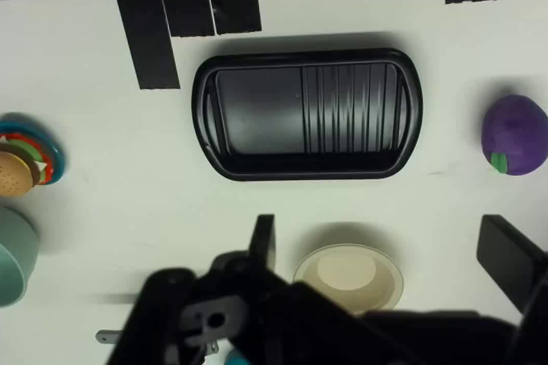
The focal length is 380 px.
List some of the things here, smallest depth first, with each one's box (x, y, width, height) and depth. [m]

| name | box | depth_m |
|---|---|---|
| black rectangular tray | [192, 48, 230, 133] | 0.450 |
| beige bowl | [294, 244, 109, 71] | 0.583 |

